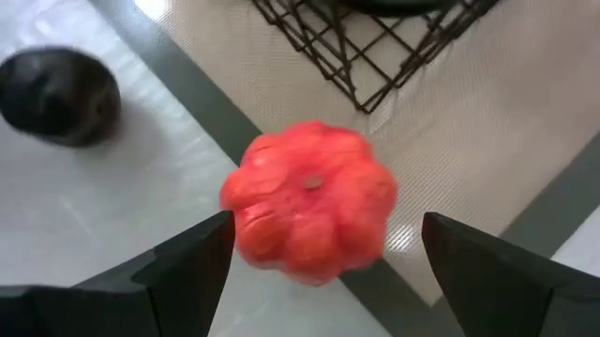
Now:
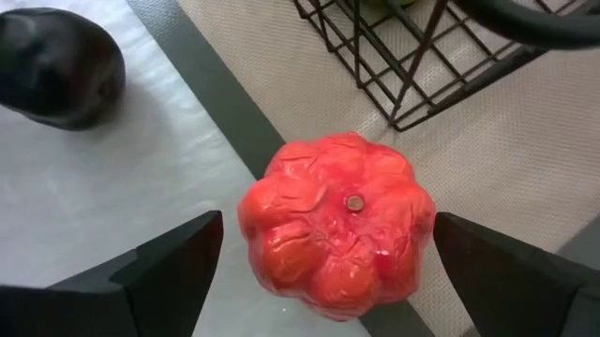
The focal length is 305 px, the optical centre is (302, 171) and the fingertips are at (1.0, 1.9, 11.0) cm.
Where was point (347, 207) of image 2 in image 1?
[307, 185]
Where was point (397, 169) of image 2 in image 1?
[352, 148]
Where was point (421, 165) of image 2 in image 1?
[390, 142]
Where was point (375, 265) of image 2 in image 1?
[334, 233]
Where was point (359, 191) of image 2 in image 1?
[317, 170]
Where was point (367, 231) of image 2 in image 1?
[325, 205]
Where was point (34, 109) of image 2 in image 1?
[44, 131]
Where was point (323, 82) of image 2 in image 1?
[295, 79]
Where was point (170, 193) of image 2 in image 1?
[169, 194]
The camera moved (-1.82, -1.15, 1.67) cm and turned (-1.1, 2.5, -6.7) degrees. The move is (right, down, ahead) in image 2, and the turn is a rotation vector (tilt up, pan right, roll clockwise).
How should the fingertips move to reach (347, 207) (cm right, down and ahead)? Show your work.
Same point in image 1: (307, 185)
Lens distortion: small
With the camera's turn undone = (307, 185) rotated by (1.1, -2.5, 6.7) degrees = (292, 179)
Shift in x = 292 - 347 = -55 px
Pixels from centre = 292 - 302 = -10 px
Depth = (focal length × move right - pixels from centre × move ahead) / shift = (305 × (-1.82) - (-10) × 1.67) / (-55) = (-555.1 - (-16.7)) / (-55) = -538.4 / (-55) = 9.8 cm
Right of the camera = (x - centre x) × depth / focal length = (347 - 302) × 9.8 / 305 = 1.4 cm
Down from the camera = (y - centre y) × depth / focal length = (207 - 171) × 9.8 / 305 = 1.2 cm
From the fingertips = (right, down, depth) - fingertips = (1.4, 1.2, 9.8) - (1.0, 1.9, 11.0) = (0.4, -0.7, -1.2) cm
Would the fingertips close on that exact spot? maybe
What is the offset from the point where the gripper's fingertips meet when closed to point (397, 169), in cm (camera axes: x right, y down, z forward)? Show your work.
Same point in image 1: (352, 148)
Lens distortion: small
With the camera's turn undone = (352, 148) rotated by (1.1, -2.5, 6.7) degrees = (341, 147)
Shift in x = 341 - 397 = -56 px
Pixels from centre = 341 - 302 = 39 px
Depth = (focal length × move right - pixels from centre × move ahead) / shift = (305 × (-1.82) - 39 × 1.67) / (-56) = (-555.1 - 65.13) / (-56) = -620.23 / (-56) = 11.1 cm
Right of the camera = (x - centre x) × depth / focal length = (397 - 302) × 11.1 / 305 = 3.5 cm
Down from the camera = (y - centre y) × depth / focal length = (169 - 171) × 11.1 / 305 = -0.1 cm
From the fingertips = (right, down, depth) - fingertips = (3.5, -0.1, 11.1) - (1.0, 1.9, 11.0) = (2.5, -2.0, 0.1) cm
Would the fingertips close on that exact spot? maybe
